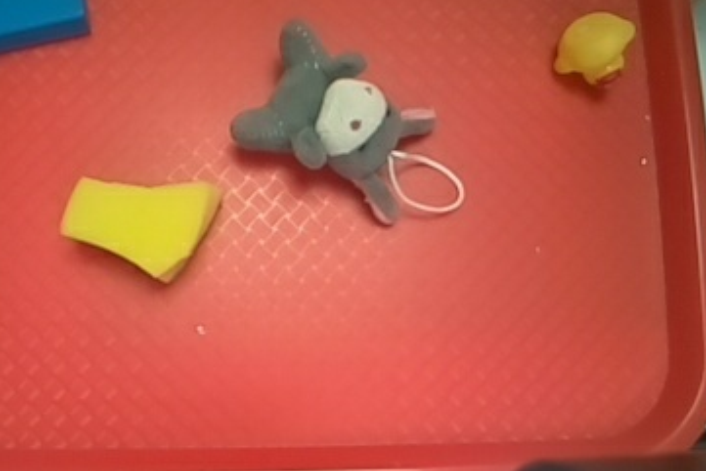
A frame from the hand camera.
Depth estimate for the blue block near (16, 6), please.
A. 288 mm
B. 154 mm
A
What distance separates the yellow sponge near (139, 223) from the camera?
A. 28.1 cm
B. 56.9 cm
A
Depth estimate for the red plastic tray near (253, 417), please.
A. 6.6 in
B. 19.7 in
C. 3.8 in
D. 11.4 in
D
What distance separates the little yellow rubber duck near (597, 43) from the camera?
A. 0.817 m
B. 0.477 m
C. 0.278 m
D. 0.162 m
C
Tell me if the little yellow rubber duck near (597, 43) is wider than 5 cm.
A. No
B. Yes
A
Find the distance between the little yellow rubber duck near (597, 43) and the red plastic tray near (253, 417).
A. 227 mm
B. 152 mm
A
